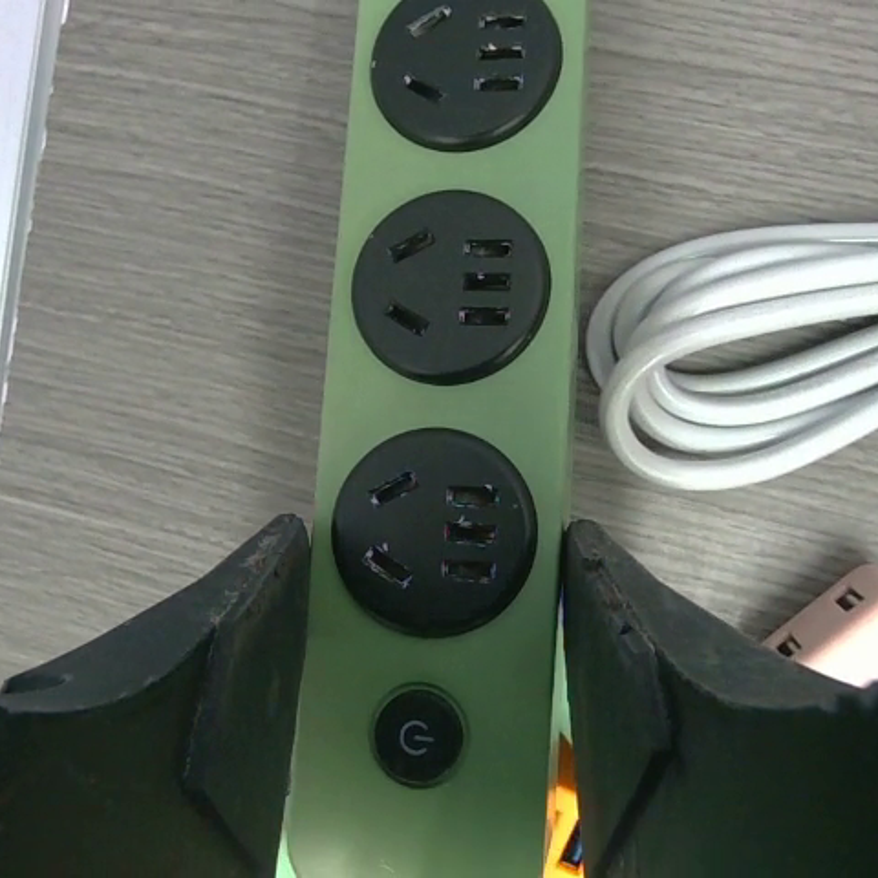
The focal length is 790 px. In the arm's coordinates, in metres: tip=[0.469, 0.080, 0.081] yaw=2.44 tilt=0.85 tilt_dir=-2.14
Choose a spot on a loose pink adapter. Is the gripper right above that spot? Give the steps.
Loose pink adapter: pixel (860, 622)
Spot straight below the gripper: (429, 538)
Gap right in the image ≈ 0.090 m
Gap up in the image ≈ -0.022 m
Image right, in the arm's axes = (cos(yaw), sin(yaw)) = (cos(2.44), sin(2.44)) = (-0.764, 0.645)
Image up, in the arm's axes = (-sin(yaw), cos(yaw)) = (-0.645, -0.764)
Move = gap right * image right + gap up * image up = 0.090 * (-0.764, 0.645) + (-0.022) * (-0.645, -0.764) = (-0.055, 0.075) m
New position = tip + move = (0.469, 0.080) + (-0.055, 0.075) = (0.414, 0.155) m
Length of the move = sqrt((-0.055)^2 + 0.075^2) = 0.093 m
Lined up (within 0.02 m)? 0.093 >= 0.02, so no
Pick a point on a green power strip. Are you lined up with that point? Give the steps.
Green power strip: pixel (449, 405)
Spot straight below the gripper: (429, 538)
Gap right in the image ≈ 0.006 m
Gap up in the image ≈ 0.026 m
Image right, in the arm's axes = (cos(yaw), sin(yaw)) = (cos(2.44), sin(2.44)) = (-0.764, 0.645)
Image up, in the arm's axes = (-sin(yaw), cos(yaw)) = (-0.645, -0.764)
Move = gap right * image right + gap up * image up = 0.006 * (-0.764, 0.645) + 0.026 * (-0.645, -0.764) = (-0.021, -0.016) m
New position = tip + move = (0.469, 0.080) + (-0.021, -0.016) = (0.448, 0.064) m
Length of the move = sqrt((-0.021)^2 + (-0.016)^2) = 0.026 m
Lined up (within 0.02 m)? 0.026 >= 0.02, so no
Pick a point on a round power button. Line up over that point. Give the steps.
Round power button: pixel (408, 738)
Spot straight below the gripper: (429, 538)
Gap right in the image ≈ 0.000 m
Gap up in the image ≈ -0.030 m
Image right, in the arm's axes = (cos(yaw), sin(yaw)) = (cos(2.44), sin(2.44)) = (-0.764, 0.645)
Image up, in the arm's axes = (-sin(yaw), cos(yaw)) = (-0.645, -0.764)
Move = gap right * image right + gap up * image up = 0.000 * (-0.764, 0.645) + (-0.030) * (-0.645, -0.764) = (0.019, 0.023) m
New position = tip + move = (0.469, 0.080) + (0.019, 0.023) = (0.488, 0.103) m
Length of the move = sqrt(0.019^2 + 0.023^2) = 0.030 m
Lined up before moving (within 0.02 m)? 0.030 >= 0.02, so no
